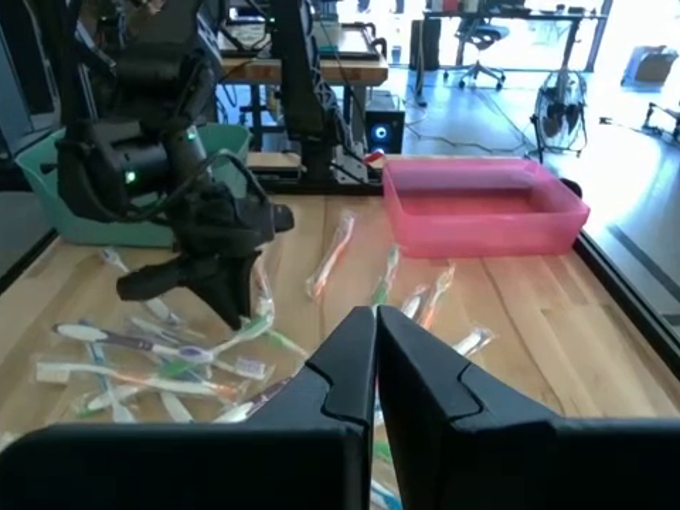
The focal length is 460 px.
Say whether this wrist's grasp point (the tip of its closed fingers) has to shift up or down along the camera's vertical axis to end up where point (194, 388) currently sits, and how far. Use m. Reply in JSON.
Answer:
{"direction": "down", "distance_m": 0.101}

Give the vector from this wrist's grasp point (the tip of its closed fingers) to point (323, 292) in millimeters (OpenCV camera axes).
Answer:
(-30, 26, 435)

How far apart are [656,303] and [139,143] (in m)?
2.09

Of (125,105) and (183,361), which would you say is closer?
(125,105)

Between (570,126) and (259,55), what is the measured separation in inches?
95.85

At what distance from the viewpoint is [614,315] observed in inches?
20.46

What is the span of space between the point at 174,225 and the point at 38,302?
237 millimetres

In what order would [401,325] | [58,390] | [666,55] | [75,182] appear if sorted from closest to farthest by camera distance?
1. [401,325]
2. [75,182]
3. [58,390]
4. [666,55]

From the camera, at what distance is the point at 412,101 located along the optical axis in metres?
4.18

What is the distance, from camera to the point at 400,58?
451.7cm

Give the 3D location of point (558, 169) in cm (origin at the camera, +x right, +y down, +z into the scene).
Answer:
(143.3, -56.2, 299.5)

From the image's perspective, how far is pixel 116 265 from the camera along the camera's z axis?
22.60 inches

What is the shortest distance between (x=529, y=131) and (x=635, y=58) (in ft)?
4.51

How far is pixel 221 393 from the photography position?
16.24 inches

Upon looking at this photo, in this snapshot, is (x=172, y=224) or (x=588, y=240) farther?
(x=588, y=240)

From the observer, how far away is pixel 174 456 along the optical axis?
0.03 meters

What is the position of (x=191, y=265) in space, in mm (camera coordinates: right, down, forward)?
(-132, 9, 411)

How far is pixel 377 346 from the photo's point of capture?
0.09 meters

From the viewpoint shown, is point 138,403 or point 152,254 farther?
point 152,254

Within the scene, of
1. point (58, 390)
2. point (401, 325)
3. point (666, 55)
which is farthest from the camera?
point (666, 55)

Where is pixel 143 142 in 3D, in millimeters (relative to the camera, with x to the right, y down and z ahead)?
(-160, -92, 373)

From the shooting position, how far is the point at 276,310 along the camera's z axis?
51.5 centimetres

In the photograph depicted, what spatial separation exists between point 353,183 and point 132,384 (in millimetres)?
468

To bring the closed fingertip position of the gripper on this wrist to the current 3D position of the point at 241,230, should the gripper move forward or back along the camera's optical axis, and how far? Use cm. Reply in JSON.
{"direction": "forward", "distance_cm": 28.4}

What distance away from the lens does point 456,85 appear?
466.0cm

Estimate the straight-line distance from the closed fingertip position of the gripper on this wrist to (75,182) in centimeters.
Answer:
32.1

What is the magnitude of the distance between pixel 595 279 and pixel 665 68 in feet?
14.65
